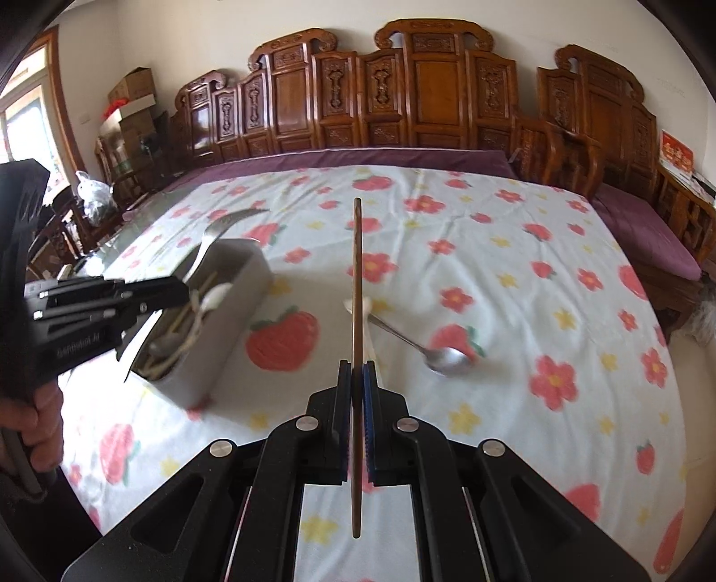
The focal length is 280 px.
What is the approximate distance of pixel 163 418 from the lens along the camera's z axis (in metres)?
0.216

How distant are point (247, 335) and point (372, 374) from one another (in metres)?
0.214

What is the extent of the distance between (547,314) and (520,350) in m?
0.066

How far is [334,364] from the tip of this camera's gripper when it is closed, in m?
0.121

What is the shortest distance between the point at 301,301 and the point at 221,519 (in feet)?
0.893

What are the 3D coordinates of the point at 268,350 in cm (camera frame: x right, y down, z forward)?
(-8.9, 4.9, 26.6)

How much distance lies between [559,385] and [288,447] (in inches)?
9.56

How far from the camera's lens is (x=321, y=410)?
0.294 ft

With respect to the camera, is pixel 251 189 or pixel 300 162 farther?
pixel 300 162

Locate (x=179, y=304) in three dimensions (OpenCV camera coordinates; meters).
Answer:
(-0.120, 0.002, 0.160)

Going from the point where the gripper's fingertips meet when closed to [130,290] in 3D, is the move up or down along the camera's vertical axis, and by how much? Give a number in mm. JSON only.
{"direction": "up", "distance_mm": 44}

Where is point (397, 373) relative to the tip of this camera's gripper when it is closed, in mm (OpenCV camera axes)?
(34, 25, 103)

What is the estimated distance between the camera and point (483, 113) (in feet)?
2.800

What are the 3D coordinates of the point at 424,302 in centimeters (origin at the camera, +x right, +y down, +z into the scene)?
(7.2, 0.1, 28.4)

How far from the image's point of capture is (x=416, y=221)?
39.7 centimetres

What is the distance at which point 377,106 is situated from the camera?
99.1 cm

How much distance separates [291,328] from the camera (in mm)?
283

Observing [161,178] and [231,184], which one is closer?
[231,184]

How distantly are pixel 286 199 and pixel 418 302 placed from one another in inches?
14.57

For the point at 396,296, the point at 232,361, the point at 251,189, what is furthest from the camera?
the point at 251,189

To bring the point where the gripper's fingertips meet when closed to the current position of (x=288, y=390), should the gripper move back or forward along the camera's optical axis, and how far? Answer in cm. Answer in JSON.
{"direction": "forward", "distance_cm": 10.3}

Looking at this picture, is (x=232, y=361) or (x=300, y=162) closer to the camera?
(x=232, y=361)

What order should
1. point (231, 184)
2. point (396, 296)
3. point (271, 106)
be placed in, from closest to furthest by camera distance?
point (396, 296)
point (231, 184)
point (271, 106)

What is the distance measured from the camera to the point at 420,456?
6.4 centimetres

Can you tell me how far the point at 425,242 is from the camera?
14.03 inches

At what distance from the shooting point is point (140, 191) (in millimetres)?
1273

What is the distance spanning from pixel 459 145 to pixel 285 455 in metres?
1.240
